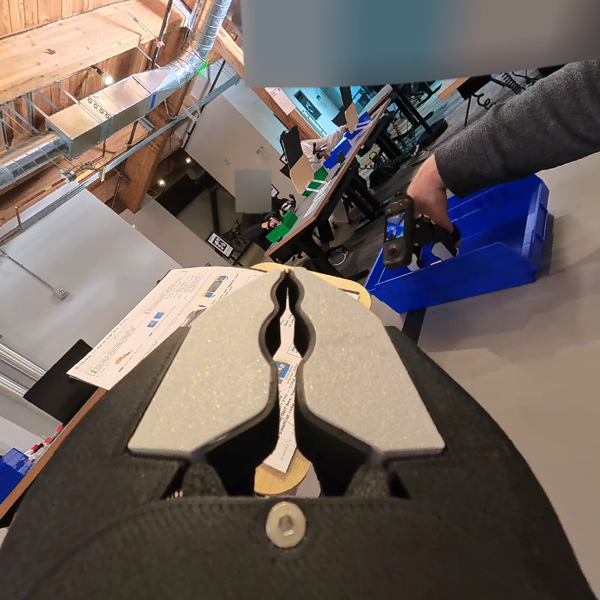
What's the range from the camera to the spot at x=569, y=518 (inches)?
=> Estimated at 12.2 inches.
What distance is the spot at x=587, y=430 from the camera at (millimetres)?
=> About 342 millimetres.
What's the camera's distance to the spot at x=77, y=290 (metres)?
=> 4.021 metres.
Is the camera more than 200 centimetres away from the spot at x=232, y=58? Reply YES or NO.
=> YES.
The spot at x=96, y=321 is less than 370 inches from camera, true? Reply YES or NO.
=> YES.
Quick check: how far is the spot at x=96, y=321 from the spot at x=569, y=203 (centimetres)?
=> Just about 463.3 centimetres.
